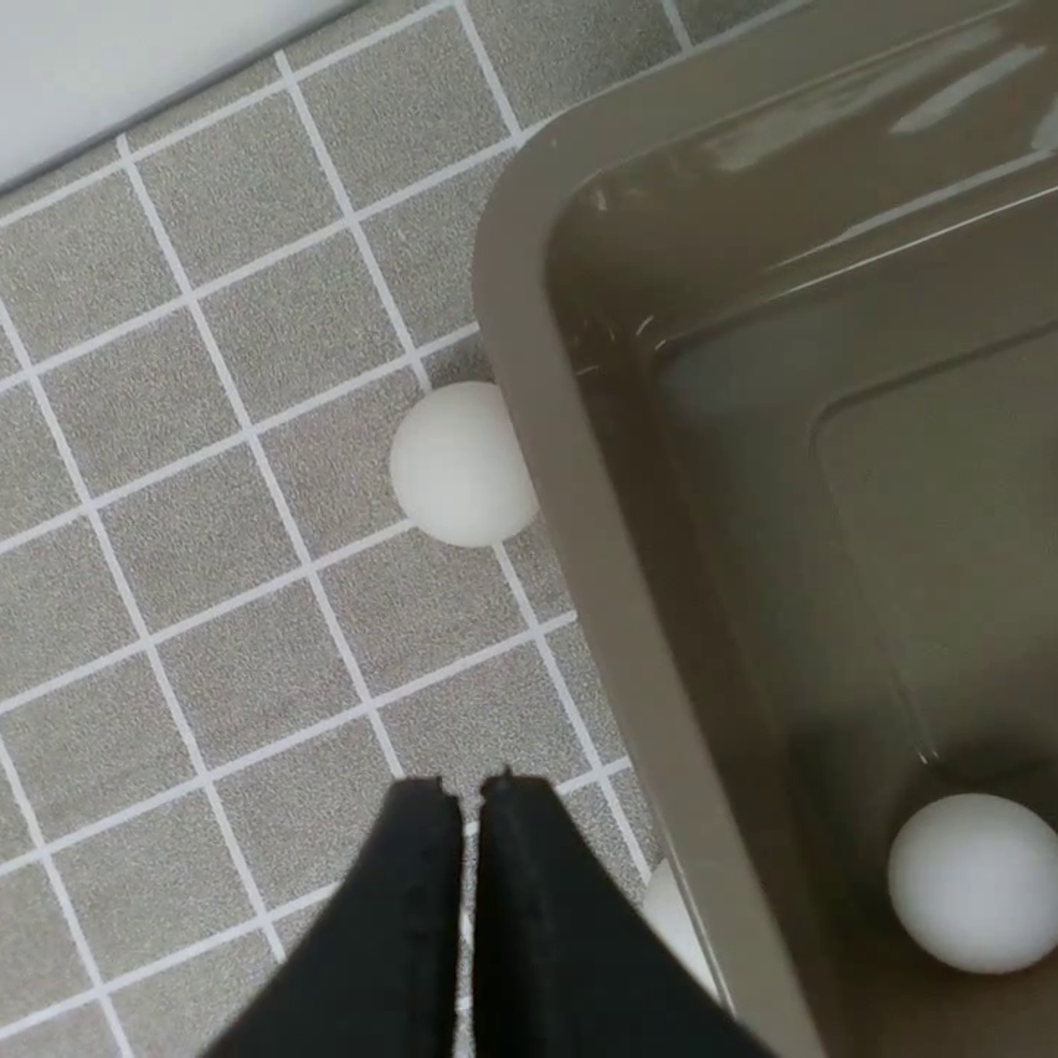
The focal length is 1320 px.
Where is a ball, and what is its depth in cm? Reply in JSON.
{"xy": [982, 876], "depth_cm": 30.3}
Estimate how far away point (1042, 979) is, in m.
0.30
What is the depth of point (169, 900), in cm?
34.9
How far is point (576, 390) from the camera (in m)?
0.25
